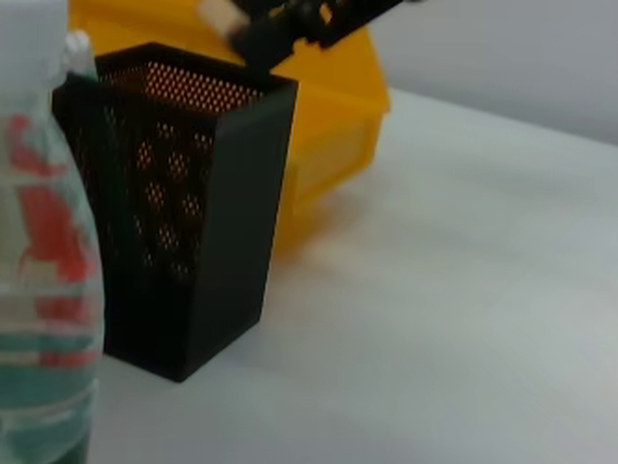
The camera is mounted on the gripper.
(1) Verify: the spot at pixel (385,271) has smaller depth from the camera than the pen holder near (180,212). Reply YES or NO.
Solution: NO
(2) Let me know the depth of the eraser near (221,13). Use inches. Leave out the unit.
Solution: 18.1
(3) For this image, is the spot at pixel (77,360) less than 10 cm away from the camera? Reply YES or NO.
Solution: NO
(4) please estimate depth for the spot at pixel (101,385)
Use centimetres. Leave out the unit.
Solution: 42.8
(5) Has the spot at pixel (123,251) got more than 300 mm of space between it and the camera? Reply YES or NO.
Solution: YES
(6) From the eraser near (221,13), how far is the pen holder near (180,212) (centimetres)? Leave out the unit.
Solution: 9.5
